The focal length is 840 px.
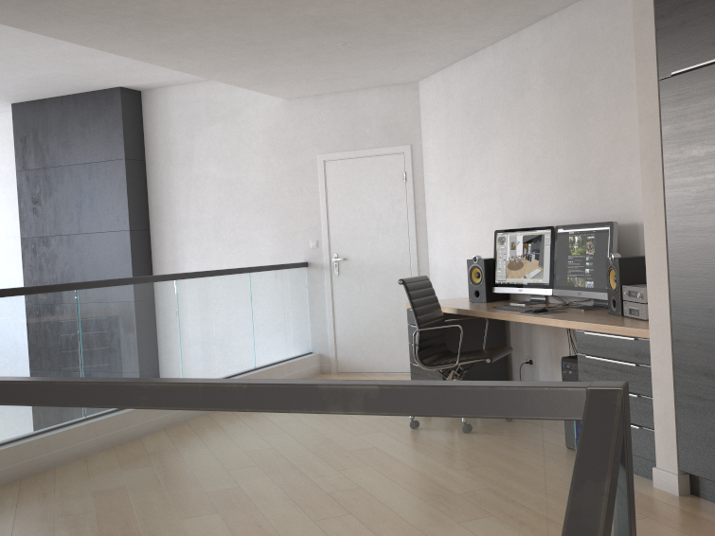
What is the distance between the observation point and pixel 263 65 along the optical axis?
672 cm

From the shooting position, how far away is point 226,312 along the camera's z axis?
7.05 meters

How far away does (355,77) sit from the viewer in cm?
733

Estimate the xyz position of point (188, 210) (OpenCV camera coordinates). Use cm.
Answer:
(-175, -60, 885)

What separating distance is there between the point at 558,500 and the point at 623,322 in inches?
127

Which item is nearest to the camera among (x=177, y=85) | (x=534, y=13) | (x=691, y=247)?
(x=691, y=247)

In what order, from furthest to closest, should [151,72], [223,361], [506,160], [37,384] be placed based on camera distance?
[151,72] → [223,361] → [506,160] → [37,384]

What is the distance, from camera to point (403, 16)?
17.9 feet

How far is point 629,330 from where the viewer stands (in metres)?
4.05

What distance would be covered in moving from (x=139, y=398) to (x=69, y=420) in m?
0.20

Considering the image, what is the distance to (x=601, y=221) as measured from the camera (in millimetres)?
5181

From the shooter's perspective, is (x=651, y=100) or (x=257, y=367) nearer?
(x=651, y=100)

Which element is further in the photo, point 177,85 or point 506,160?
point 177,85

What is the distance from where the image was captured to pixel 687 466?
3723 mm

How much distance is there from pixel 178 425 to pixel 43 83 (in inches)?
303

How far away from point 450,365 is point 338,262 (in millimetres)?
2919

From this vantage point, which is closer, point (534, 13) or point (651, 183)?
point (651, 183)

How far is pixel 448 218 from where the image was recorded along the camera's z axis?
23.8 feet

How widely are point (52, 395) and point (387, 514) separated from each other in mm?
712

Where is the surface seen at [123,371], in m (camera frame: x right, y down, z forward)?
(-1.61, 0.72, 5.91)

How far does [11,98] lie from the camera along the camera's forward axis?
9087mm

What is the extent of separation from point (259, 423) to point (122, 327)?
4.66 metres

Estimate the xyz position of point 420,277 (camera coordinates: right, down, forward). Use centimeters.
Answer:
(44, 7, 582)
